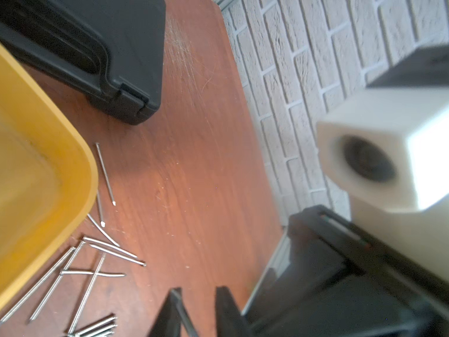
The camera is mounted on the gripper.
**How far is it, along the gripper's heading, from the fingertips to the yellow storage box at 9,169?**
It's 99 millimeters.

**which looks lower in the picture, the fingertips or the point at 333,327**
In the picture, the point at 333,327 appears lower than the fingertips.

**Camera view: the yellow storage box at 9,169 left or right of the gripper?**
Going by the photo, left.

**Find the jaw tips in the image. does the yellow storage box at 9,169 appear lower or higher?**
In the image, the yellow storage box at 9,169 appears higher than the jaw tips.

